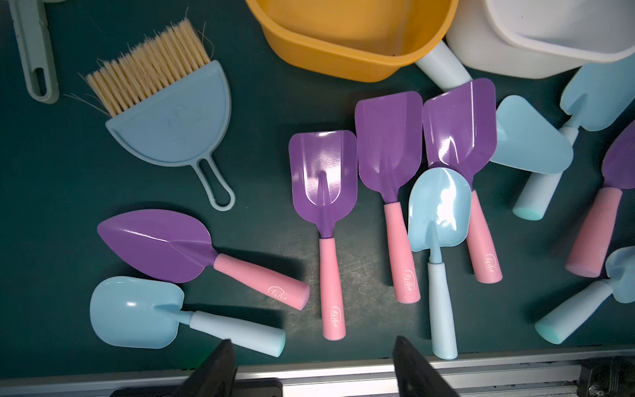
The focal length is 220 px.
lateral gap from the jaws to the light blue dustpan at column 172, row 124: Left: 13.8 centimetres.
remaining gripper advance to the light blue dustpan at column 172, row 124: 16.5 centimetres.
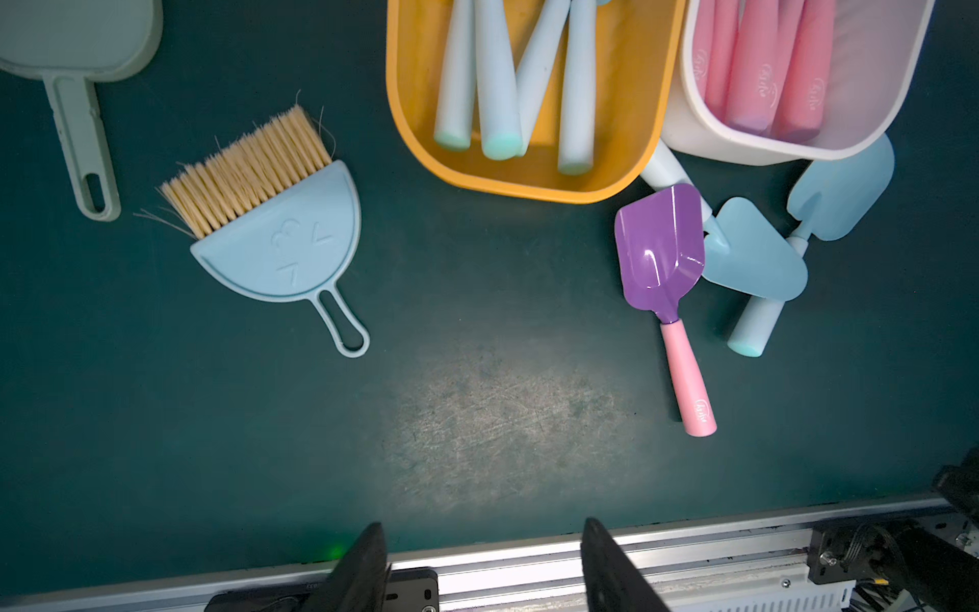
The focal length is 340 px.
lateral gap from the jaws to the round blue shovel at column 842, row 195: Right: 30.7 centimetres.
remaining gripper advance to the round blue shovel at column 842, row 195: 24.6 centimetres.
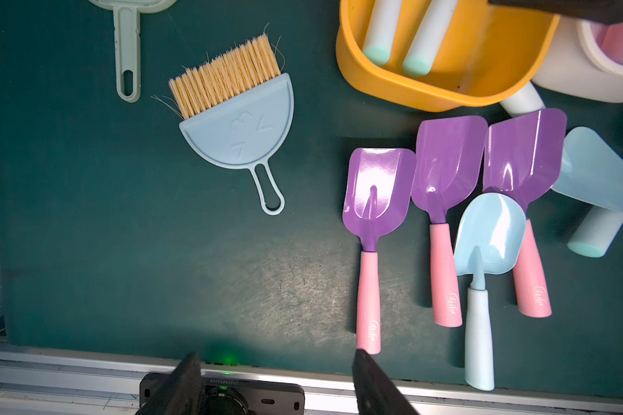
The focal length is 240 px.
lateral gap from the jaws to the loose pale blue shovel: Right: 23.2 centimetres.
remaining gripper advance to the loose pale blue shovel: 16.0 centimetres.
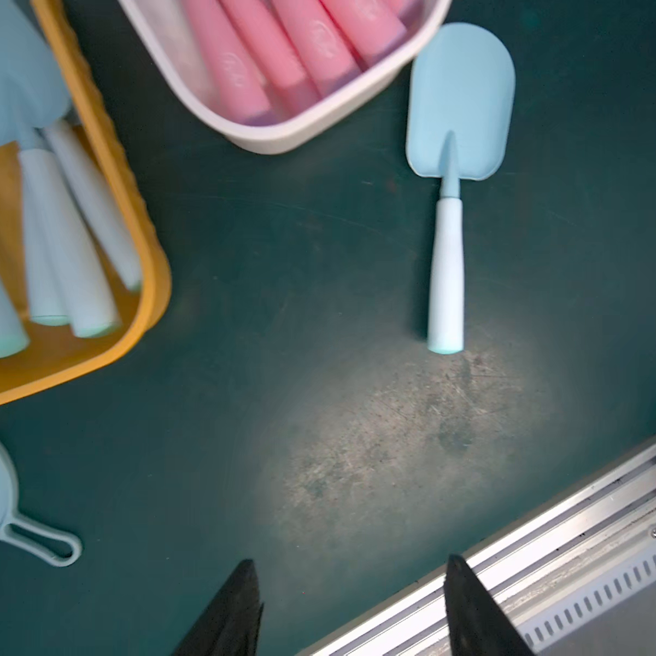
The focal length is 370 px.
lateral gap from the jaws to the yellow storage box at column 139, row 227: Left: 11.6 centimetres.
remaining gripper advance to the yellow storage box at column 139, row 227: 14.3 centimetres.
